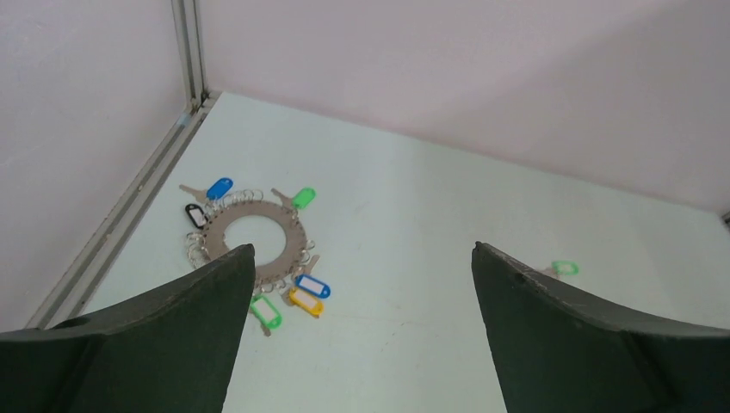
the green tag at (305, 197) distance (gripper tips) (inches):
17.2
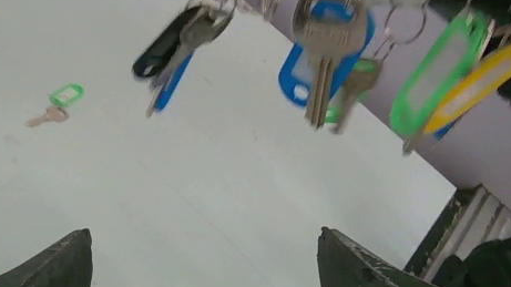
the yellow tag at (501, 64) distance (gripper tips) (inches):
5.4
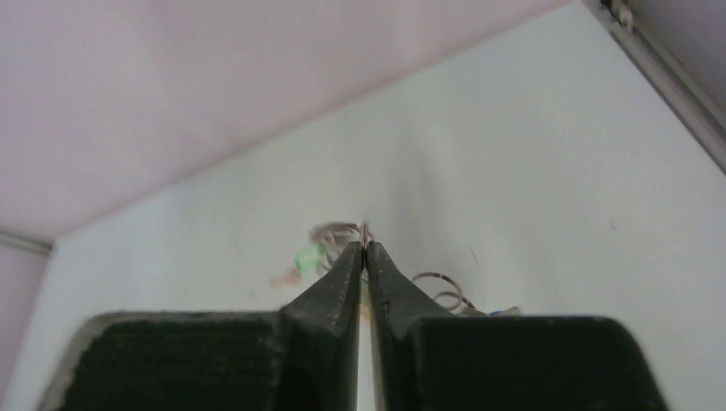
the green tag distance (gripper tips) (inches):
14.7
